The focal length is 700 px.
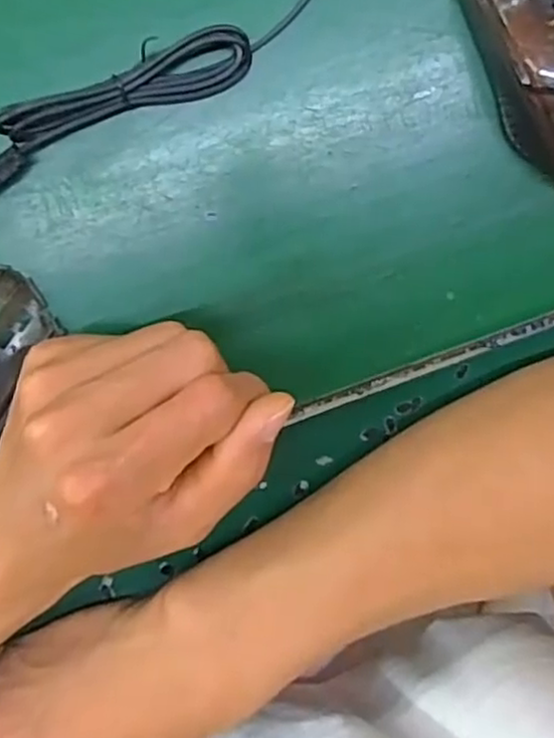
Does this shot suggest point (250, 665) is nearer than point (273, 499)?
Yes

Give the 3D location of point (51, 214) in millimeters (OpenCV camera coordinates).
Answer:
(-96, -69, 295)

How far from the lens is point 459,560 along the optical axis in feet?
0.906

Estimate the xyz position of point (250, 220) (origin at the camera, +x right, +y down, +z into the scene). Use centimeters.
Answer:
(-1.1, -6.8, 30.0)

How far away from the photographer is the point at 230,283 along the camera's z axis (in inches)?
12.05

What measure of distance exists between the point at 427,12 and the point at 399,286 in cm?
12.2

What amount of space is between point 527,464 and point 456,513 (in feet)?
0.106

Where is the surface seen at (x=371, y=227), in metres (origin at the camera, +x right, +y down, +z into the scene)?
(0.042, -0.065, 0.303)

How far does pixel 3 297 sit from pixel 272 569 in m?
0.153

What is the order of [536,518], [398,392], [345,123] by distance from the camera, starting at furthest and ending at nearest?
[398,392] → [345,123] → [536,518]

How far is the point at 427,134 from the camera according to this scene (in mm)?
294

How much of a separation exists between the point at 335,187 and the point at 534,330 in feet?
0.379

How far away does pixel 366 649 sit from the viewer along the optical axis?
449 millimetres

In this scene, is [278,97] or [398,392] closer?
[278,97]

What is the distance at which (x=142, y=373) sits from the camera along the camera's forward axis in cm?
24.4

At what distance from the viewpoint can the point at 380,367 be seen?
0.324m

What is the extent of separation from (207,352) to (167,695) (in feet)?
0.471

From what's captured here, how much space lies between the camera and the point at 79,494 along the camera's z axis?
0.732ft

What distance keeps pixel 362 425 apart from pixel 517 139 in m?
0.145

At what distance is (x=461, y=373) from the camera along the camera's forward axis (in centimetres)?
32.0

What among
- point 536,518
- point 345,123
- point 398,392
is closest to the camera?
point 536,518

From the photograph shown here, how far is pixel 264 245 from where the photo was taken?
0.993 ft

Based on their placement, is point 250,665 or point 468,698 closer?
point 250,665
